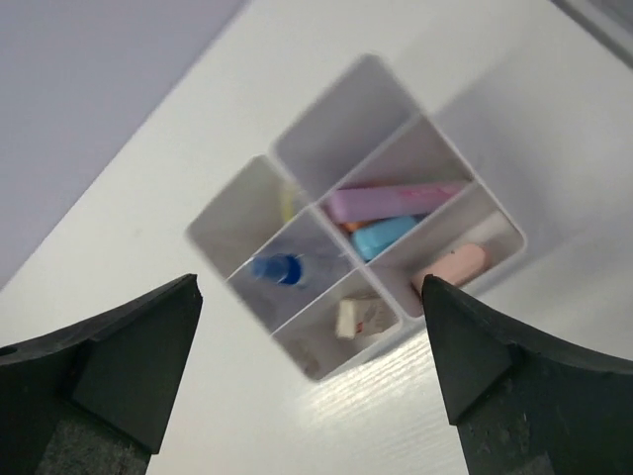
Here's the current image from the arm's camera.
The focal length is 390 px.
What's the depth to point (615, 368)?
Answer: ~64 mm
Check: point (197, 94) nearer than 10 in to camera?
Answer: No
